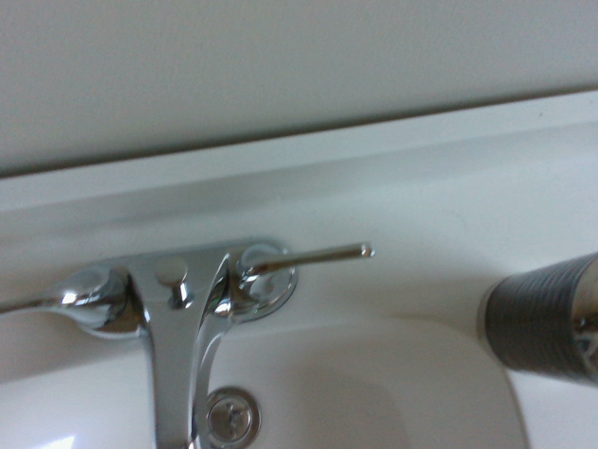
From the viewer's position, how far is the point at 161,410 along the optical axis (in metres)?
0.301

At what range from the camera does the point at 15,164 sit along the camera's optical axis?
343 mm

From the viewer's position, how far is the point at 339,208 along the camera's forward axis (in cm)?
38.9

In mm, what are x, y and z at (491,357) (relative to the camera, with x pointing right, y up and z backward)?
(125, -87, -376)

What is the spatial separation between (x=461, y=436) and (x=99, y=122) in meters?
0.292

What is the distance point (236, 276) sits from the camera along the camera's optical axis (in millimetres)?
342

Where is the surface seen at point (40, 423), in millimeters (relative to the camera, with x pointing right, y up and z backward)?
(-162, -125, -365)

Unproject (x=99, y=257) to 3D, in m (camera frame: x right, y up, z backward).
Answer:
(-0.131, -0.022, -0.379)

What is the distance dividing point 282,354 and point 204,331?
6.7 cm

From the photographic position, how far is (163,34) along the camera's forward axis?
0.272 metres

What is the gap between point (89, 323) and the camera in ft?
1.124

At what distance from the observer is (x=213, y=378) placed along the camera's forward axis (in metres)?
0.371

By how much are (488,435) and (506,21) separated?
25.2cm

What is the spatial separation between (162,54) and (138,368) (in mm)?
199

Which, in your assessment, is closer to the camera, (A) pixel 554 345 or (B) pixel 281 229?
(A) pixel 554 345

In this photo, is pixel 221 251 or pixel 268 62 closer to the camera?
pixel 268 62

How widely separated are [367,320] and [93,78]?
8.67 inches

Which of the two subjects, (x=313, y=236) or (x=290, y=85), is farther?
(x=313, y=236)

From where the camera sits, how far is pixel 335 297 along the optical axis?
1.248 ft

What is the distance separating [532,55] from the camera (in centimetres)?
30.4

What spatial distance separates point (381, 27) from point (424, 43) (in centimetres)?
2.6
